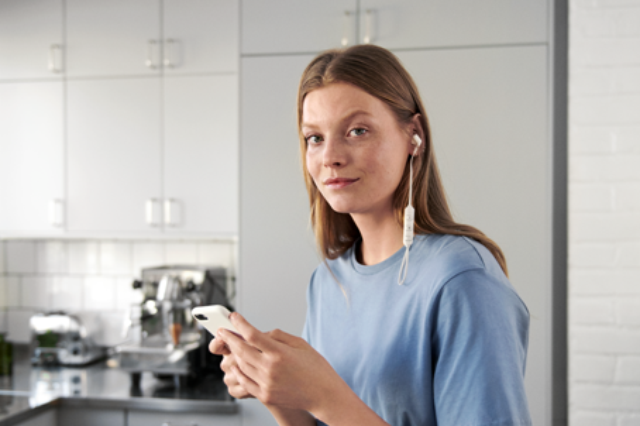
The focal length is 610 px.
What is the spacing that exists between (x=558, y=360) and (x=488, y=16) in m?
1.19

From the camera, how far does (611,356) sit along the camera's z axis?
1.93m

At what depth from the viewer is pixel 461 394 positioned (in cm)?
79

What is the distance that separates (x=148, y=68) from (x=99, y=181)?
0.52 m

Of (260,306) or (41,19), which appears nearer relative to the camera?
(260,306)

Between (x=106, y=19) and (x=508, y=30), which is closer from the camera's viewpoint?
(x=508, y=30)

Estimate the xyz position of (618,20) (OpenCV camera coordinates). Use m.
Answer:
(0.97, -0.63, 1.94)

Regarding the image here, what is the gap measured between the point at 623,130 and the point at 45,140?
7.56 feet

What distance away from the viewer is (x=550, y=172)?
1938mm

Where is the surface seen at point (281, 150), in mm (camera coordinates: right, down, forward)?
(-134, -219, 2144)

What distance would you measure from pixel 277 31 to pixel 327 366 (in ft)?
5.12

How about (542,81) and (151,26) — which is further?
(151,26)

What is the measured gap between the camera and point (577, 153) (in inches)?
77.2

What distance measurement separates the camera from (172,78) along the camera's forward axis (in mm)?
2578

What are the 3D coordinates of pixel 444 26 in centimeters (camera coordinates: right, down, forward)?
(42, -62, 202)

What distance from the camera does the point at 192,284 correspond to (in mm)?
2593

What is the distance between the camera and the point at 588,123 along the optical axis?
1954 millimetres

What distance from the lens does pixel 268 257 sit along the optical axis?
216 cm

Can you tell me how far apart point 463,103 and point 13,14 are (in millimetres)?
2021

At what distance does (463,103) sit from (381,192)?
3.73ft

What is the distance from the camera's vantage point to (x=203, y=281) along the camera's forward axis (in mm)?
2654
